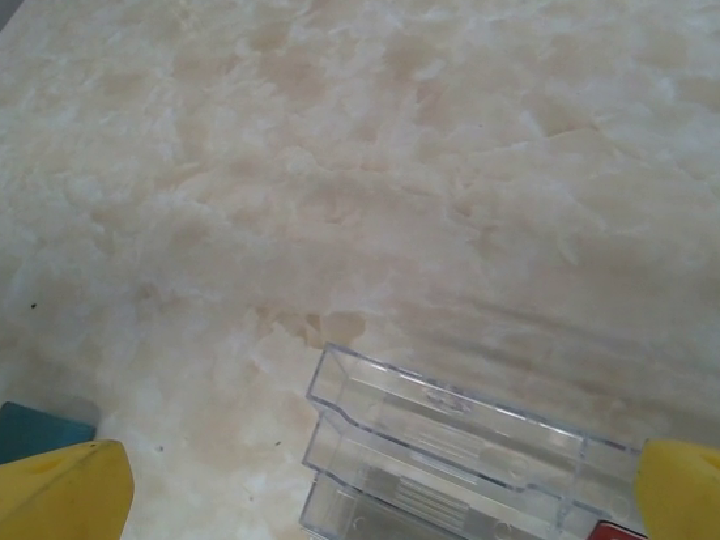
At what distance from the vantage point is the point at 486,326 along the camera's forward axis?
0.287m

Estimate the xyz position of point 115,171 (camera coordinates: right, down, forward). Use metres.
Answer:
(-0.201, -0.081, 0.430)

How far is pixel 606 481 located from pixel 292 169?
0.277 meters

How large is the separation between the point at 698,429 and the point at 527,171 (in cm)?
17.0

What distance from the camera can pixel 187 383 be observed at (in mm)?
328

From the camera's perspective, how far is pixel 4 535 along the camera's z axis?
2.64 inches

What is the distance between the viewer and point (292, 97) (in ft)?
1.329

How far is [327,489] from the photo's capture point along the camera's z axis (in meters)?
0.277

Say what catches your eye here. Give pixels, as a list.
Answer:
- clear plastic compartmented box (433, 436)

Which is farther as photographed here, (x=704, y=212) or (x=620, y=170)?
(x=620, y=170)

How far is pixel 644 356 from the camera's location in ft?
0.842

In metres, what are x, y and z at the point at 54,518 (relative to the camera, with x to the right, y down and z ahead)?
(-0.045, 0.036, 0.076)

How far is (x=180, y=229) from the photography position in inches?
15.06

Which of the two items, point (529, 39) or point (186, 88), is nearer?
point (529, 39)

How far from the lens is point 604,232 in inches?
11.38

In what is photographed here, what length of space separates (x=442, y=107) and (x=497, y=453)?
230 millimetres

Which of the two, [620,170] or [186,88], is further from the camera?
[186,88]

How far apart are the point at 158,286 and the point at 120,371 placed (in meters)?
0.062
